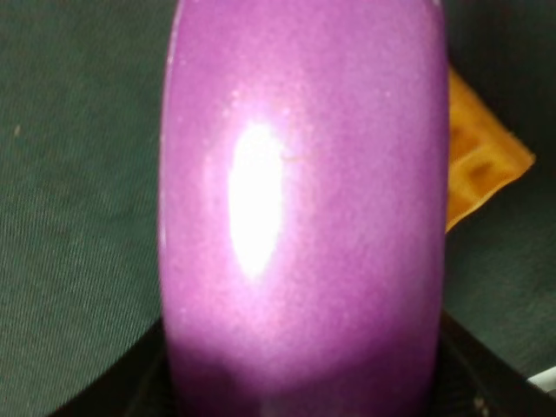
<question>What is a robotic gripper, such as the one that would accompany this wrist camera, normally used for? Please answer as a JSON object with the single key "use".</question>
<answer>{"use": "grasping and holding objects"}</answer>
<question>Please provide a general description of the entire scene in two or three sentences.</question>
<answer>A glossy purple object with a bright reflection dominates the view, in front of a dark green woven surface. Part of an orange item with recessed squares is visible behind it on the right. Dark parts appear along the bottom edge, and a small portion of something white is visible at the lower right.</answer>
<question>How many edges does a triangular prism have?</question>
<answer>Nine edges</answer>
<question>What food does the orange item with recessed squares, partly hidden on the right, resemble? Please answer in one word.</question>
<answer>Waffle</answer>
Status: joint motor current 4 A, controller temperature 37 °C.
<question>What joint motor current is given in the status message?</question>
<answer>The joint motor current is 4 A.</answer>
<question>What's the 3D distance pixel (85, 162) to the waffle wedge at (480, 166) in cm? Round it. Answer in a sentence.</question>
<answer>The real-world distance between pixel (85, 162) and the waffle wedge at (480, 166) is approximately 21 cm.</answer>
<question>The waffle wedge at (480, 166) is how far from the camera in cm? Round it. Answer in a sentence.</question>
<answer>In camera coordinates, the waffle wedge at (480, 166) has a depth of 27 cm.</answer>
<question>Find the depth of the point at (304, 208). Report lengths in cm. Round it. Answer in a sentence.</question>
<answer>The camera's distance to the point at (304, 208) comes out to 8 cm.</answer>
